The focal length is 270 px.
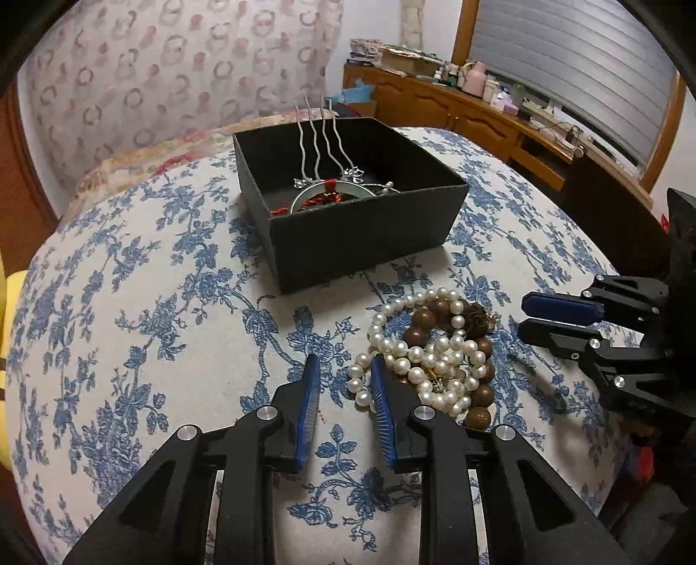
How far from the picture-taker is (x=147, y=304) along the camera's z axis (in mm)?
138

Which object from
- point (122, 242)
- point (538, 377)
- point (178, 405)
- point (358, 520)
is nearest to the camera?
point (358, 520)

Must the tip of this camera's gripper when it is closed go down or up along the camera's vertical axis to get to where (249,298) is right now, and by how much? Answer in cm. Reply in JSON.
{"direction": "up", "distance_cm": 3.3}

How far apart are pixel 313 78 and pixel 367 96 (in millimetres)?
480

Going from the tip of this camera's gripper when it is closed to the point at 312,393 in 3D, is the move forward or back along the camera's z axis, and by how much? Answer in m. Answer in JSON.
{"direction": "back", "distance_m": 0.037}

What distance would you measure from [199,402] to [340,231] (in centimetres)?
11.3

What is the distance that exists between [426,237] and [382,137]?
0.355ft

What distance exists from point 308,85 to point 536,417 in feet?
7.43

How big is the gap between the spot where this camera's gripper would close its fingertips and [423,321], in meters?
0.05

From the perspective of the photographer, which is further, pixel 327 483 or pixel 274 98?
pixel 274 98

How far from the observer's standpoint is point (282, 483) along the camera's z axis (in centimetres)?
9.5

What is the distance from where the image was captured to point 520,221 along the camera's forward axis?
0.785ft

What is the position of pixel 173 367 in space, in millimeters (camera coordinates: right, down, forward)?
(-94, 39, 119)

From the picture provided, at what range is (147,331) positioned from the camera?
12.8 centimetres

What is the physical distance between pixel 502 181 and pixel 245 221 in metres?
0.32

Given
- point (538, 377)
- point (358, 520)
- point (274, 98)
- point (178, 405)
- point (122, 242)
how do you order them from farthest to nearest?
point (274, 98) → point (122, 242) → point (538, 377) → point (178, 405) → point (358, 520)

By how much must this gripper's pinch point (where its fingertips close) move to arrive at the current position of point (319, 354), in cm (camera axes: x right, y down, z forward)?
(-1.5, -0.4, 0.5)

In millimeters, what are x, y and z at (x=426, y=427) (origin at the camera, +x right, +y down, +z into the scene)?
(23, 39, 70)

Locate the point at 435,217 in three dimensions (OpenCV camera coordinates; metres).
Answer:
(0.056, -0.050, 0.159)

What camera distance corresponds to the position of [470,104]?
40.44 inches

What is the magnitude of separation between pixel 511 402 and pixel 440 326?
65 millimetres

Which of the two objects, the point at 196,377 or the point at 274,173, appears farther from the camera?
the point at 274,173

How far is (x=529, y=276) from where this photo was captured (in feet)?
0.62

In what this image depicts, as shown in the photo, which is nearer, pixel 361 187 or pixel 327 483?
pixel 327 483

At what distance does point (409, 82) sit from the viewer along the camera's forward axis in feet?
4.06

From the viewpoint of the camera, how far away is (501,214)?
240 mm

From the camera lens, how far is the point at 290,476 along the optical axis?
9.7 cm
